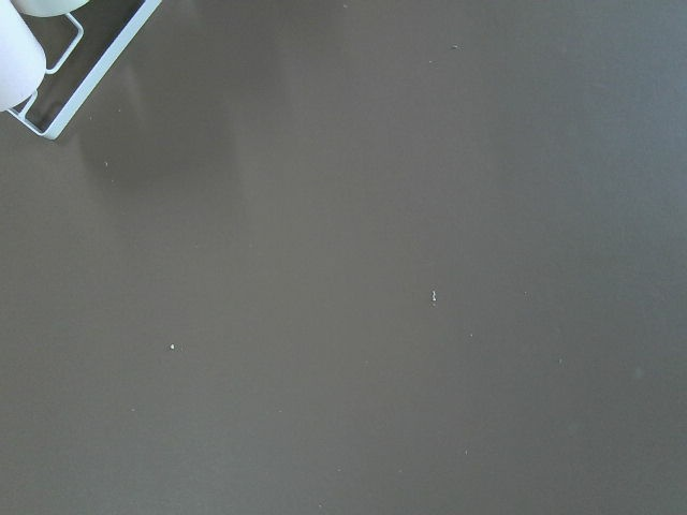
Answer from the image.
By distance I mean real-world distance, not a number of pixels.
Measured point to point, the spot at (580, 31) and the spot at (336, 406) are 346 millimeters apart.
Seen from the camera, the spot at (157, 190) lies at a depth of 392 millimeters.
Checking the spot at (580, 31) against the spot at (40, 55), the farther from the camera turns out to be the spot at (580, 31).
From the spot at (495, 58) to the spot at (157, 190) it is 282 millimeters.
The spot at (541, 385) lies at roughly 385 millimeters from the camera.
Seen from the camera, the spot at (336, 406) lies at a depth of 389 millimeters.
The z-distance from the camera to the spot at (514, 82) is 385 millimeters.
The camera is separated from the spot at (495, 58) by 385 millimeters.
